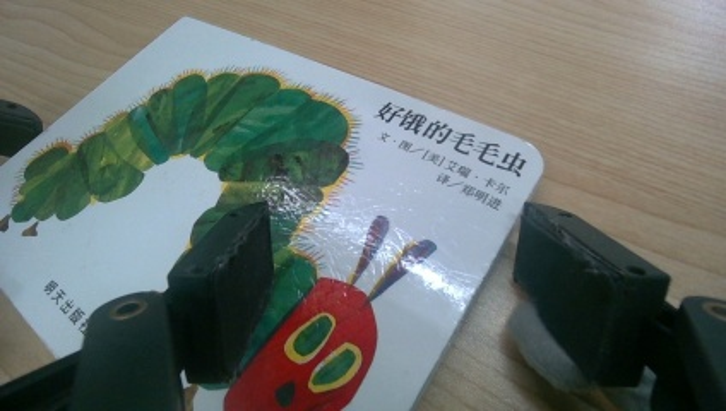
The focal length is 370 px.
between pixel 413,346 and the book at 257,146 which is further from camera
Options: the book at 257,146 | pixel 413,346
the book at 257,146

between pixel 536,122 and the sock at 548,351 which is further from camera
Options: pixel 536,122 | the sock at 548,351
pixel 536,122

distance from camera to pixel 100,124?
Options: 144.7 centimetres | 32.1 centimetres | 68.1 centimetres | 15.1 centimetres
15.1 centimetres

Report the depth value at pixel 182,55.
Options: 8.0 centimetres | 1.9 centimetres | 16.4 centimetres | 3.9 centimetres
16.4 centimetres

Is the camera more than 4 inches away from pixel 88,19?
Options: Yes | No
Yes

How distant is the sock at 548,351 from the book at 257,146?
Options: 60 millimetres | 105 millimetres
105 millimetres

